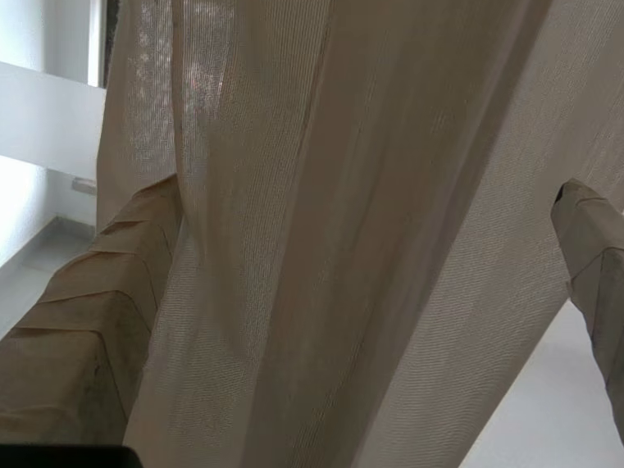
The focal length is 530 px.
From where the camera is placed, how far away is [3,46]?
1625 millimetres

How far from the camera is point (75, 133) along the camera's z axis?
0.370m

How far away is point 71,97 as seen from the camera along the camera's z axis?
0.361 meters

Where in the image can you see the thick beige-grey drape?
(325, 193)

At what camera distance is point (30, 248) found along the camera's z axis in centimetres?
212.9
